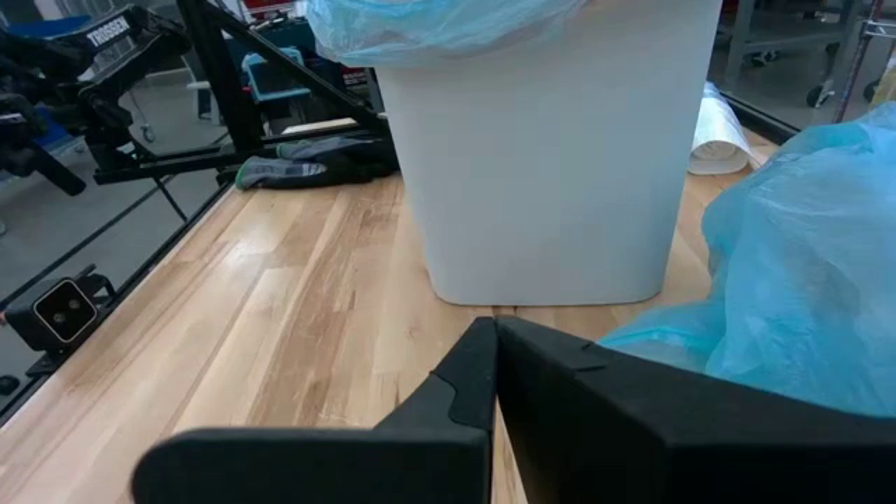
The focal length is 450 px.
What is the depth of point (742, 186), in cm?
21.8
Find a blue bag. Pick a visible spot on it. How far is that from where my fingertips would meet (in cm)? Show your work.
Where the fingertips would meet: pixel (493, 332), depth ≈ 10.9 cm
Blue bag: pixel (371, 32), depth ≈ 23.9 cm
Forward = object depth - fingertip depth = 23.9 - 10.9 = 13.0 cm
Right of the fingertips ≈ -5.2 cm
Down from the fingertips ≈ -13.7 cm
Straight-line distance = sqrt(forward^2 + right^2 + down^2) = sqrt(13.0^2 + (-5.2)^2 + (-13.7)^2) = 19.6 cm
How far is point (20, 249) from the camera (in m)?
2.70
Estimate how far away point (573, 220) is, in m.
0.31
